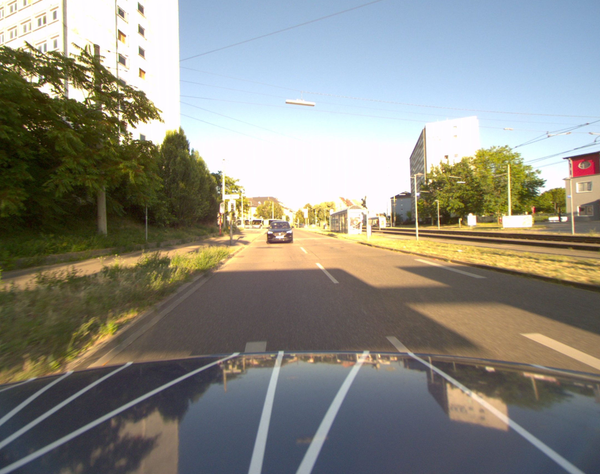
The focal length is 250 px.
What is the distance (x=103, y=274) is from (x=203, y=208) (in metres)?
16.5

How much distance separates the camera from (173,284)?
5.81m

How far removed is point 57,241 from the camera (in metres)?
9.69

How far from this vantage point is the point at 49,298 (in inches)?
171

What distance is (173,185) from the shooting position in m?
20.5

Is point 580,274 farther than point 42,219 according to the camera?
No

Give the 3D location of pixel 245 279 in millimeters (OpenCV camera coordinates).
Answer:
(-1683, 1261, 7539)

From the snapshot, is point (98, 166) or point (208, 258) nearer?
point (208, 258)

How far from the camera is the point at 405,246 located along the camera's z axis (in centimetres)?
1495

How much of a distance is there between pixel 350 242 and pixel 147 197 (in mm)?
13241

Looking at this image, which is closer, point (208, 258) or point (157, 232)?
point (208, 258)

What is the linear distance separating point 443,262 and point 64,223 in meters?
16.2

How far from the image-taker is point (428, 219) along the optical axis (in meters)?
75.6

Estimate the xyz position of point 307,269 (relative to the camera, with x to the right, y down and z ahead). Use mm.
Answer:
(200, 1117, 8778)

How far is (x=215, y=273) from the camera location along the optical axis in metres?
8.38

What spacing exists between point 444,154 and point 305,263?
8743 cm

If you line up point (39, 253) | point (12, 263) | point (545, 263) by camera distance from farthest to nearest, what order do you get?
point (545, 263)
point (39, 253)
point (12, 263)

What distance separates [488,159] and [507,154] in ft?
14.7

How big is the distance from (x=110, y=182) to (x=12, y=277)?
14.4 ft

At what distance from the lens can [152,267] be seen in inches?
269

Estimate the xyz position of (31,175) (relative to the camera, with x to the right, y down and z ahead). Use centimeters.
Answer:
(-964, -218, 820)

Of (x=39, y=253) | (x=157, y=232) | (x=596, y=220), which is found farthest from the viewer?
(x=596, y=220)

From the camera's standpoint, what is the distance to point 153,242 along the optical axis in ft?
43.0
